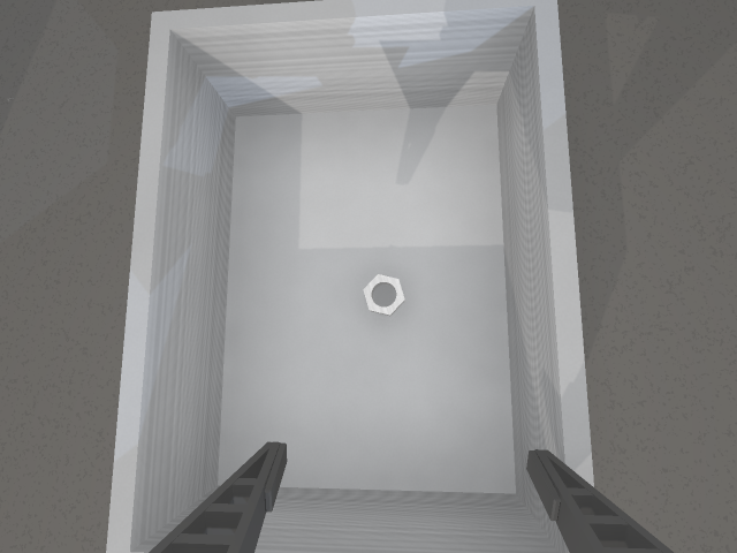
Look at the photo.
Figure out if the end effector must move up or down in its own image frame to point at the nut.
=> up
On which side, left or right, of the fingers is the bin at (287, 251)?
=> left
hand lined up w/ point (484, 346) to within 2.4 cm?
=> no
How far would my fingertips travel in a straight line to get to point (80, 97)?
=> roughly 24.1 cm
